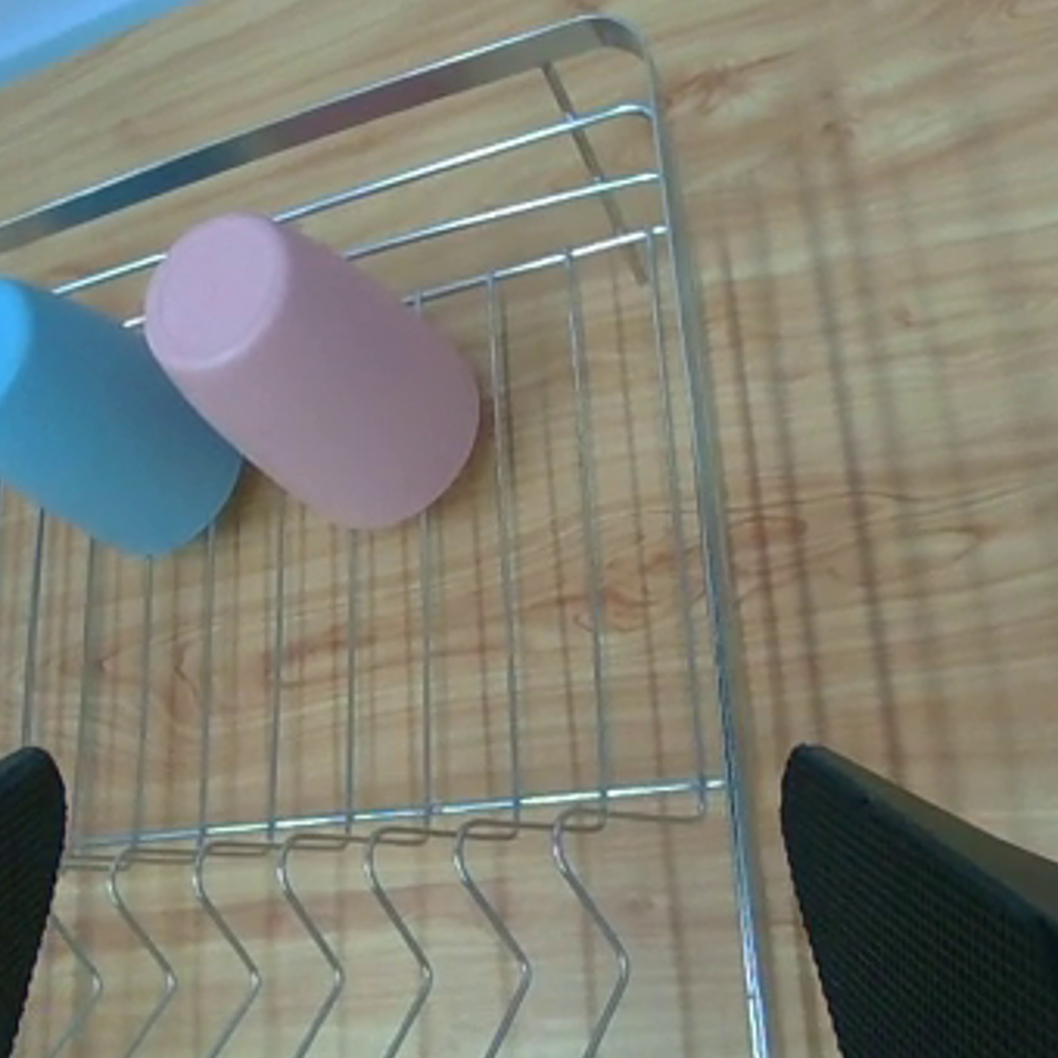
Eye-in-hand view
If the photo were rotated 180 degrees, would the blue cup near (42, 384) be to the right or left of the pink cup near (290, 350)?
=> right
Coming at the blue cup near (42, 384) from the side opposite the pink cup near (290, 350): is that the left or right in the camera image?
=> left
